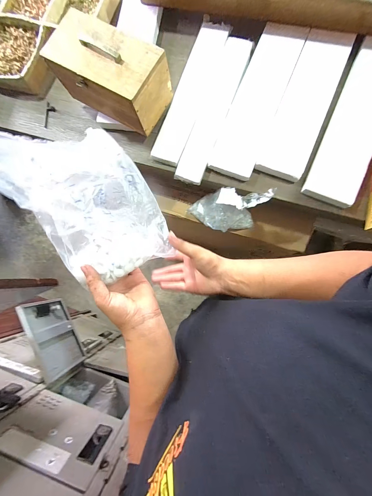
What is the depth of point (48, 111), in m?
0.862
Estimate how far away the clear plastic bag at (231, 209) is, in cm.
80.5
